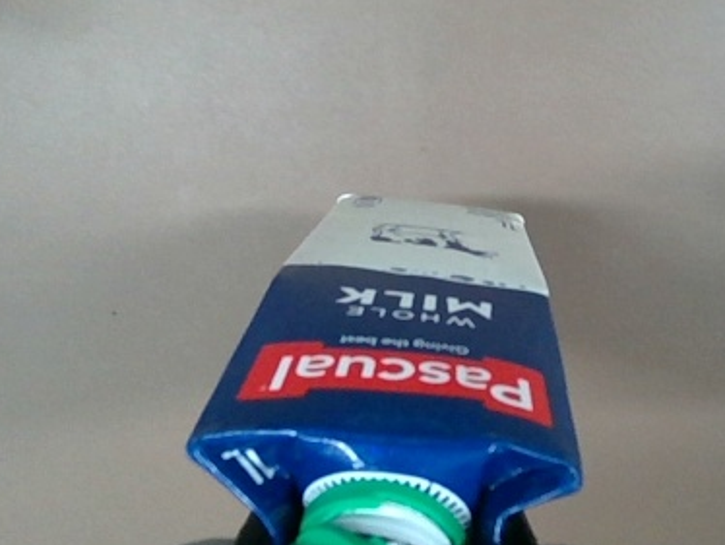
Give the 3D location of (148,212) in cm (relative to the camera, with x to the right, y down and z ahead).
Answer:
(-12.4, -3.5, 45.2)

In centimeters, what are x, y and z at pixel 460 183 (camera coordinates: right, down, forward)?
(5.6, -5.1, 42.2)

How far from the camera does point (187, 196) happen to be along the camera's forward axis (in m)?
0.447

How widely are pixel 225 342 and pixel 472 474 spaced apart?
1.160ft

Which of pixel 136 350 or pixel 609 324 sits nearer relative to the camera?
pixel 609 324

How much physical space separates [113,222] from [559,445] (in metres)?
0.383

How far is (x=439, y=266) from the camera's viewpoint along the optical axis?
0.637ft

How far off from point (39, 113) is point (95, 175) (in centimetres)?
4.7

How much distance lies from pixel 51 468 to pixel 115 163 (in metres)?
0.198

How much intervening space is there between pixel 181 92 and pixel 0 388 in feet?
0.712

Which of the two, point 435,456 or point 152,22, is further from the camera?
point 152,22

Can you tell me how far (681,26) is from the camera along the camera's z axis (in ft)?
1.275

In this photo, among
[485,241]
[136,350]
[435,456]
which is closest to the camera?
[435,456]

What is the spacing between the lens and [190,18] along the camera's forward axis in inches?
16.77

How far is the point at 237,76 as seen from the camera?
42.9cm

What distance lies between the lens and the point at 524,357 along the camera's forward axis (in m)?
0.150

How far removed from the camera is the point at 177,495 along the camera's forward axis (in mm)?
485

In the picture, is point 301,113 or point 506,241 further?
point 301,113

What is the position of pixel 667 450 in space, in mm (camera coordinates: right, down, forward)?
(183, 107, 435)

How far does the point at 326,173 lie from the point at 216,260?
0.084 m

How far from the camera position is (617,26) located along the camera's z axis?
1.291ft

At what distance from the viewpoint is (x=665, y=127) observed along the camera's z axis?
40.0cm

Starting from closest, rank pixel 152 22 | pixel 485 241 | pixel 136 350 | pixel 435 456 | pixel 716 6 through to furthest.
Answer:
pixel 435 456
pixel 485 241
pixel 716 6
pixel 152 22
pixel 136 350
